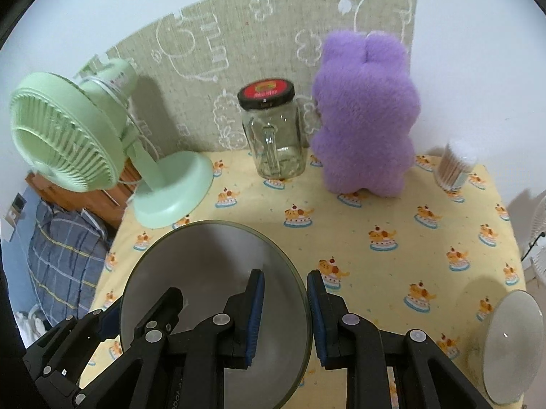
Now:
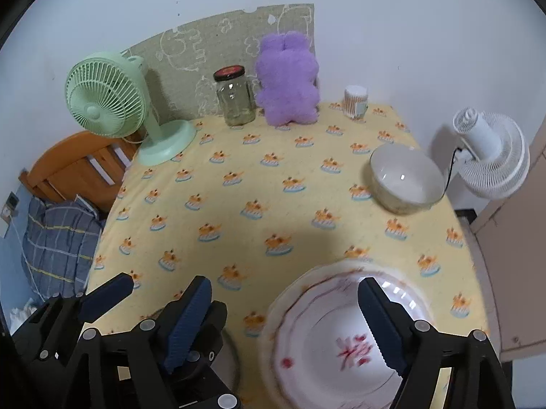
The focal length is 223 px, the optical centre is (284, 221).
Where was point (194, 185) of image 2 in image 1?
hidden
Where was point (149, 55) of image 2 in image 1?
[142, 56]
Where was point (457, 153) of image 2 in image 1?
[540, 239]
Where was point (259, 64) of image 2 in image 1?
[320, 84]
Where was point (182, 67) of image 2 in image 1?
[192, 75]
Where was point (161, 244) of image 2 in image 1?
hidden
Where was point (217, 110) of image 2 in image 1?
[247, 144]
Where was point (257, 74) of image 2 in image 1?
[315, 98]
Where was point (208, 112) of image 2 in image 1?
[233, 143]
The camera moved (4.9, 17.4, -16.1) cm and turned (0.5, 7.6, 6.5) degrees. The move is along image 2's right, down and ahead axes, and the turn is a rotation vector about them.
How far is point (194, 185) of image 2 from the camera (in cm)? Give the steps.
Same point in image 1: hidden, so can't triangulate
Depth: about 40.0 cm
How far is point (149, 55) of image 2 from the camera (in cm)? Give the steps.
Same point in image 1: (142, 56)
Lens distortion: too large to triangulate
Depth: about 35.8 cm
